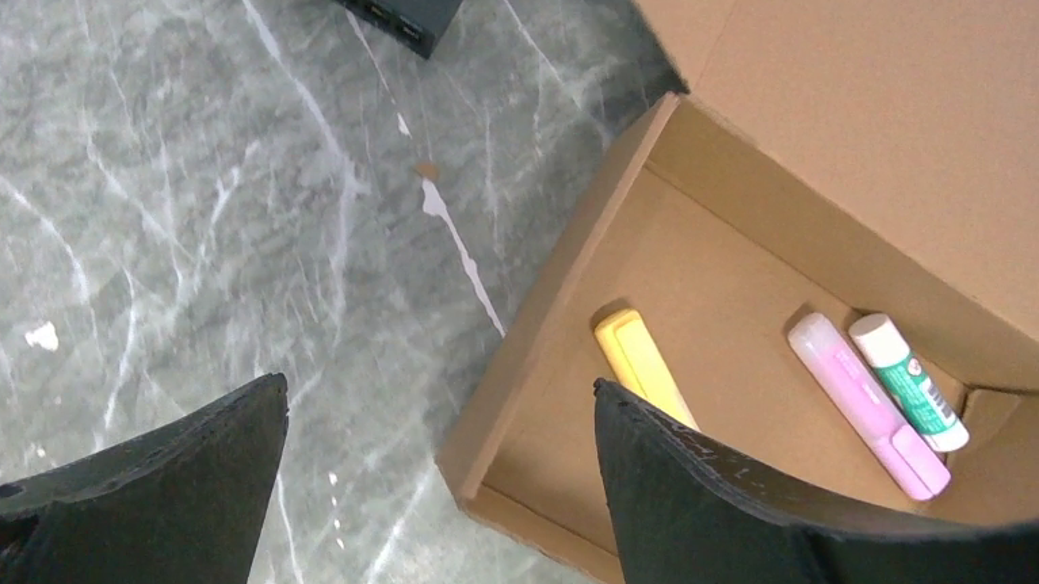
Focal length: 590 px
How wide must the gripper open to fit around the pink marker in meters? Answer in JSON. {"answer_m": 0.022}
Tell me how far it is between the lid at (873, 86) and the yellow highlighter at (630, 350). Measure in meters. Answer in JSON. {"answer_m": 0.163}
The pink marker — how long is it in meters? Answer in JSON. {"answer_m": 0.117}
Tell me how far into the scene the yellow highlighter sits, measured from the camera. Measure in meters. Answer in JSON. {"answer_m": 0.272}
